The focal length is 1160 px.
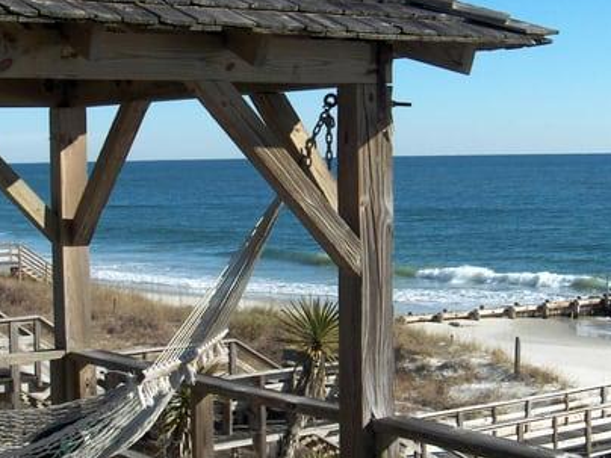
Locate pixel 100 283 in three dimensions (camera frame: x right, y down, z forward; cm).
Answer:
(-510, 136, 2881)

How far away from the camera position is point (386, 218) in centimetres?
368

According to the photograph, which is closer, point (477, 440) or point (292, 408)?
point (477, 440)

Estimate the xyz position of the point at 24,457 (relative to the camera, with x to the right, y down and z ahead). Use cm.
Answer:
(-86, 70, 357)

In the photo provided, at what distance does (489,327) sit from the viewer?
24.9m

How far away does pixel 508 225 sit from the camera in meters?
53.9

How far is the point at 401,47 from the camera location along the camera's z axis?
3703 millimetres

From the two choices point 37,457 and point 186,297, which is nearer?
point 37,457

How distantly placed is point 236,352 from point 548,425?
3.59 meters

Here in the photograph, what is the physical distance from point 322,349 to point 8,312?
38.4ft

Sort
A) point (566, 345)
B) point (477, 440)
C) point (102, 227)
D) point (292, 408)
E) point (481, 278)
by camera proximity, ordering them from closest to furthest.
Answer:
1. point (477, 440)
2. point (292, 408)
3. point (566, 345)
4. point (481, 278)
5. point (102, 227)

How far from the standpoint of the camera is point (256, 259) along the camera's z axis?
12.5 feet

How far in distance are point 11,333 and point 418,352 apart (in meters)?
9.95

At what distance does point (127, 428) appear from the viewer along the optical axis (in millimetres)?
3620

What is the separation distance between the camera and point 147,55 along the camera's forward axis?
324 cm

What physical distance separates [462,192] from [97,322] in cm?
6031

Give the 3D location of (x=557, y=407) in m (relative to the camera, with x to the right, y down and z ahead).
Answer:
(3.01, 2.13, 13.75)

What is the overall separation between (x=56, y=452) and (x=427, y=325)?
21.0 m

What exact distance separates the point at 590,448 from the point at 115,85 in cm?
906

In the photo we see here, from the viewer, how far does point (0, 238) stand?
49.5m

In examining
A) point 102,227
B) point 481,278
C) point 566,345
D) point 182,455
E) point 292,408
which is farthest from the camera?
point 102,227

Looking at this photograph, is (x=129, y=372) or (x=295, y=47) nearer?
(x=295, y=47)

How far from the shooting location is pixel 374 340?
3.66m
